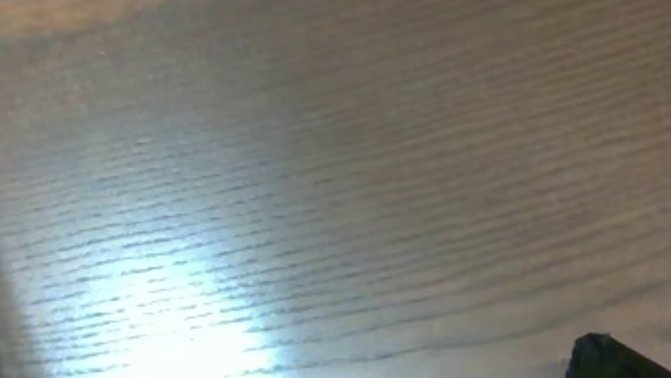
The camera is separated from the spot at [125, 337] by 28.0 cm.
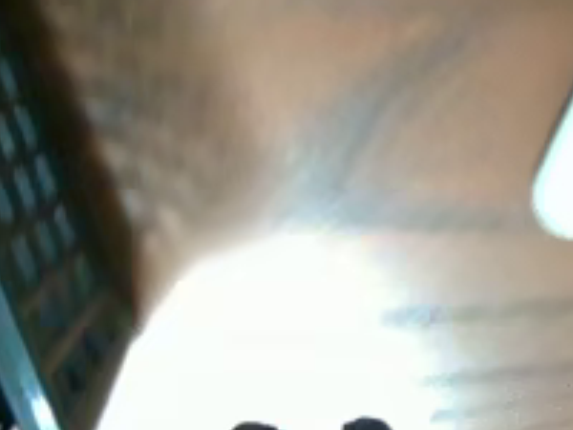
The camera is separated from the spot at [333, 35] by 21.9 cm.
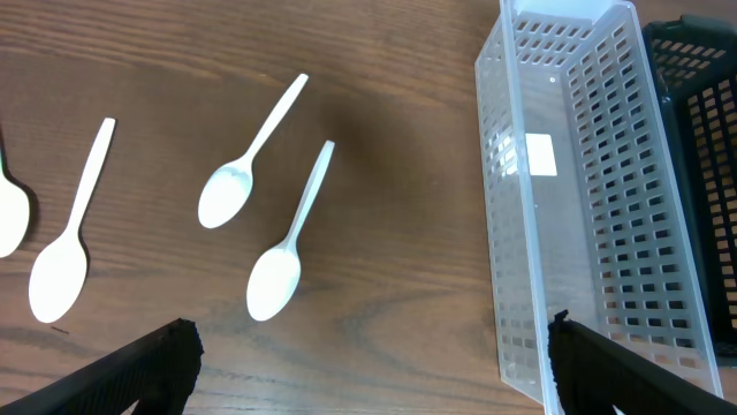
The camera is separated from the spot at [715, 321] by 34.7 cm.
